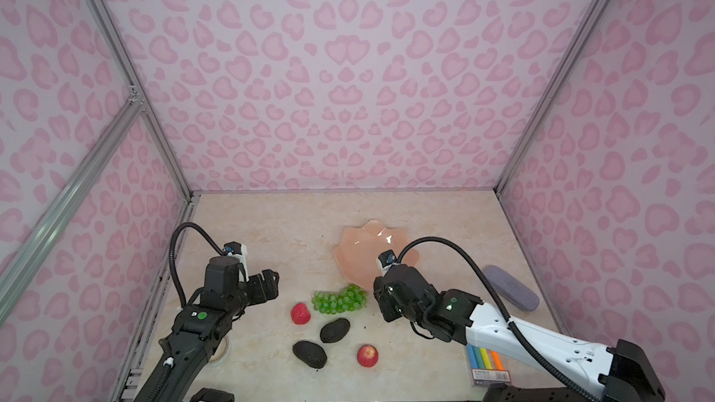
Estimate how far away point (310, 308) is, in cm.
93.8
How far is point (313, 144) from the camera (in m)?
1.113
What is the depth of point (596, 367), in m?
0.427
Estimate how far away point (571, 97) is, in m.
0.914
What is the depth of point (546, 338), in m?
0.475
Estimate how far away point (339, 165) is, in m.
1.185
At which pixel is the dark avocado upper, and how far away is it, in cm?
(332, 331), 84.9 cm
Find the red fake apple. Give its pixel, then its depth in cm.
(367, 355), 81.2 cm
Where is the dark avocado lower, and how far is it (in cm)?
(312, 355), 80.7 cm
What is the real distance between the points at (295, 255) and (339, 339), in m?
0.305
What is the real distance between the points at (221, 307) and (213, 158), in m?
0.697
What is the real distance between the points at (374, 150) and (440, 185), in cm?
32.4
